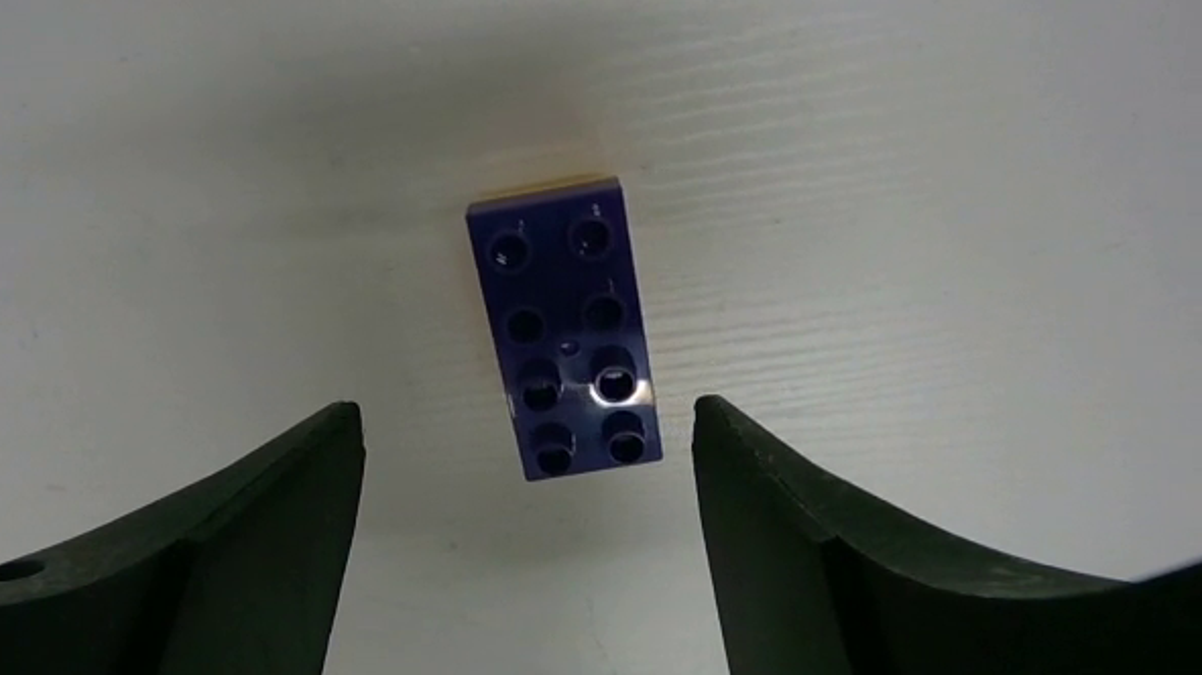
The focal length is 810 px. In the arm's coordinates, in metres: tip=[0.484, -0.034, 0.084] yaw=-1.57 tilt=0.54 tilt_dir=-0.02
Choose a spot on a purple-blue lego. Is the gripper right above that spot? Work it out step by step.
Purple-blue lego: pixel (554, 253)
Going straight down, the gripper lands at: (529, 370)
Offset right in the image ≈ 0.005 m
Offset up in the image ≈ 0.025 m
Image right, in the arm's axes = (cos(yaw), sin(yaw)) = (cos(-1.57), sin(-1.57)) = (0.001, -1.000)
Image up, in the arm's axes = (-sin(yaw), cos(yaw)) = (1.000, 0.001)
Move = offset right × image right + offset up × image up = 0.005 × (0.001, -1.000) + 0.025 × (1.000, 0.001) = (0.025, -0.005) m
Goal = tip + move = (0.484, -0.034) + (0.025, -0.005) = (0.509, -0.039) m
Length of the move = √(0.025² + (-0.005)²) = 0.025 m
Lined up (within 0.02 m)? 0.025 ≥ 0.02, so no
